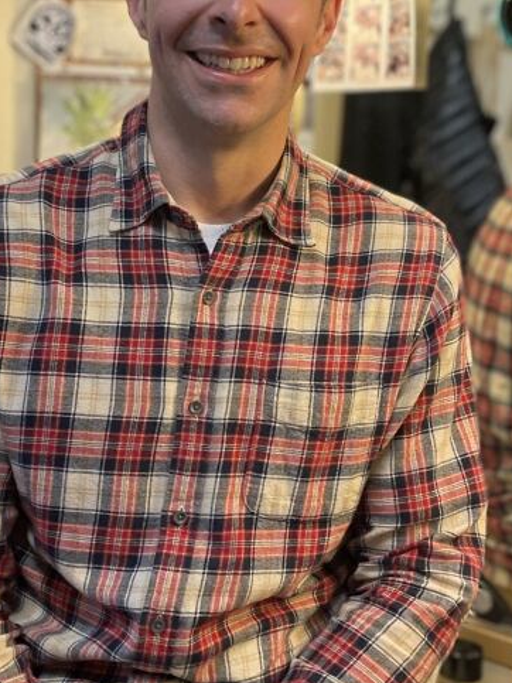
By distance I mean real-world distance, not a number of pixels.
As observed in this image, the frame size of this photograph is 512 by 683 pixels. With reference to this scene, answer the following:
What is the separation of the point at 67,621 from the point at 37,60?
3.95ft

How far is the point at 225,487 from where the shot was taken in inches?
40.9

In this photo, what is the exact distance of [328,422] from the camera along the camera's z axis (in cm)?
106

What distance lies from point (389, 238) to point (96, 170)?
309 millimetres

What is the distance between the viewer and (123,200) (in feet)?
3.54

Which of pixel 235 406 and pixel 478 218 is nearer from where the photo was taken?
pixel 235 406

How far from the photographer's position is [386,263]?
1.10m

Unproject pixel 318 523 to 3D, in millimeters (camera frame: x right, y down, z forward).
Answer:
(60, 174, 1069)

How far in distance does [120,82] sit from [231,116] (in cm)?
103

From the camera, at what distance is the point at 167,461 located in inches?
40.9

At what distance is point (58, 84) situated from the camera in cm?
199

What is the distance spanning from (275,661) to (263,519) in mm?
139

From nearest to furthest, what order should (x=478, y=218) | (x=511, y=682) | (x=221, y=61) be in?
(x=221, y=61) → (x=511, y=682) → (x=478, y=218)

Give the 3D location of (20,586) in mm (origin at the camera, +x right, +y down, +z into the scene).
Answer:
(-236, 243, 1104)

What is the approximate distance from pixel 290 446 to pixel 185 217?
24 centimetres

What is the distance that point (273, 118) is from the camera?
1068mm

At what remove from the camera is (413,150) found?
7.97 feet

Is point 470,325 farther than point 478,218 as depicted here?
No

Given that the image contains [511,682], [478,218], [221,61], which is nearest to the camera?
[221,61]

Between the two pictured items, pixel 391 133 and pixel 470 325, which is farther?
pixel 391 133

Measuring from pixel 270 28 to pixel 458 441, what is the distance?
454 mm

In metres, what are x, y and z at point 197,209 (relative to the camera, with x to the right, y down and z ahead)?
(-0.06, -0.14, 1.11)

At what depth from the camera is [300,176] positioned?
113cm
